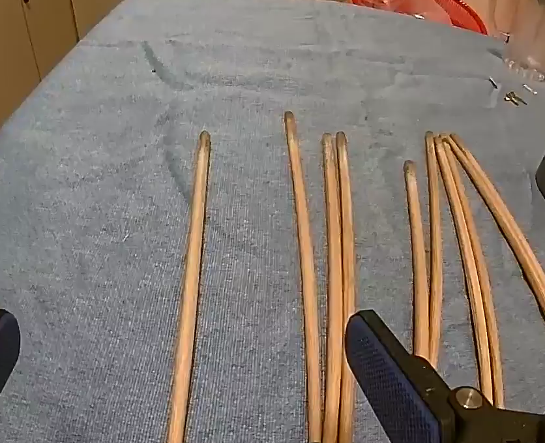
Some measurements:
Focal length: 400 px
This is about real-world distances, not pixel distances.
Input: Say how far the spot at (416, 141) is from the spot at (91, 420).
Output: About 302 millimeters.
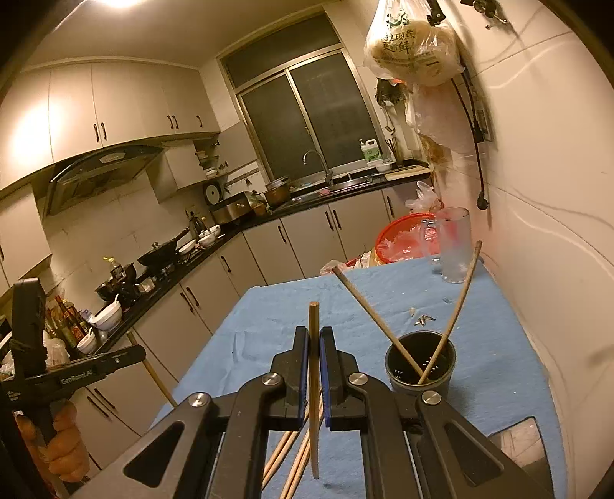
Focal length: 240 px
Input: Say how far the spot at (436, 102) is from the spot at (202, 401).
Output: About 768 millimeters.
